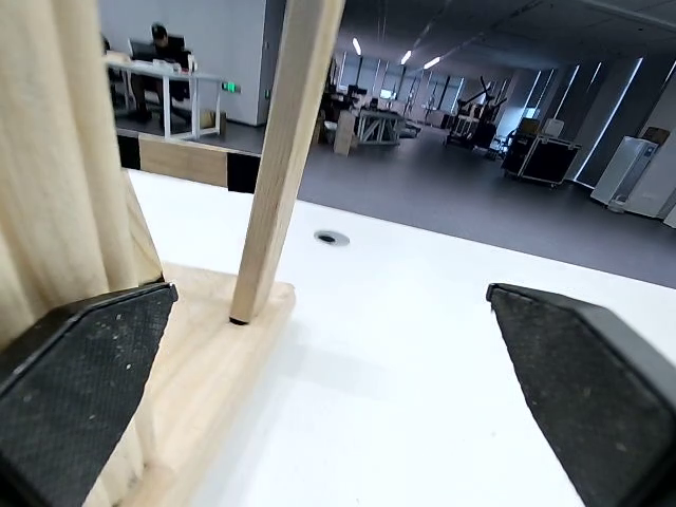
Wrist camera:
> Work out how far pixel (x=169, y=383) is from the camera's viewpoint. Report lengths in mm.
194 mm
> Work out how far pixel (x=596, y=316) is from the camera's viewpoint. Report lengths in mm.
63 mm
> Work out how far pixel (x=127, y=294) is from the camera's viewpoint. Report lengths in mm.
75 mm
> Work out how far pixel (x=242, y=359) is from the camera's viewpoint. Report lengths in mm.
220 mm
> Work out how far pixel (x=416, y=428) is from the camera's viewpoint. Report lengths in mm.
232 mm
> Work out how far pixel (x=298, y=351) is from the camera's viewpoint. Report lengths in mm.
273 mm
